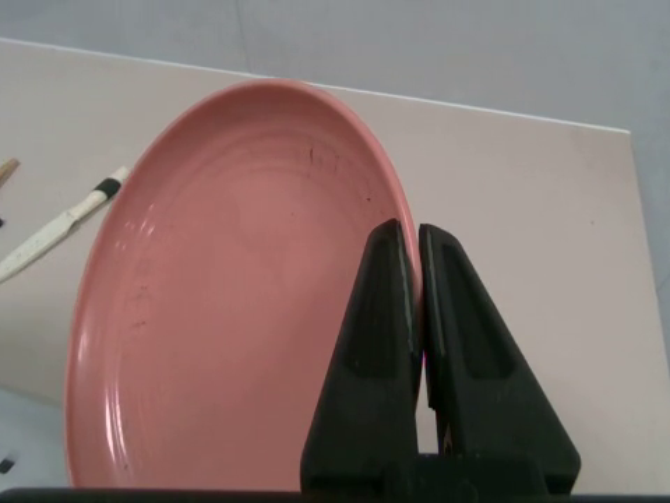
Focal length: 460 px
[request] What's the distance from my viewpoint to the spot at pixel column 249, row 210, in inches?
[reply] Around 6.7 inches.
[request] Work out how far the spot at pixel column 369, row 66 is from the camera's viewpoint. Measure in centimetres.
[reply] Its depth is about 70.0 centimetres.
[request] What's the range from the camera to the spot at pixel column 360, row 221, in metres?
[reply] 0.137 metres from the camera.
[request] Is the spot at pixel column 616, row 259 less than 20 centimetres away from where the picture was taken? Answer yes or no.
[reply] no
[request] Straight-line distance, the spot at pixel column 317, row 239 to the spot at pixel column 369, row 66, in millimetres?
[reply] About 621 millimetres apart.
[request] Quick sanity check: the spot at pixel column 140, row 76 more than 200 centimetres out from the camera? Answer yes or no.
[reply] no
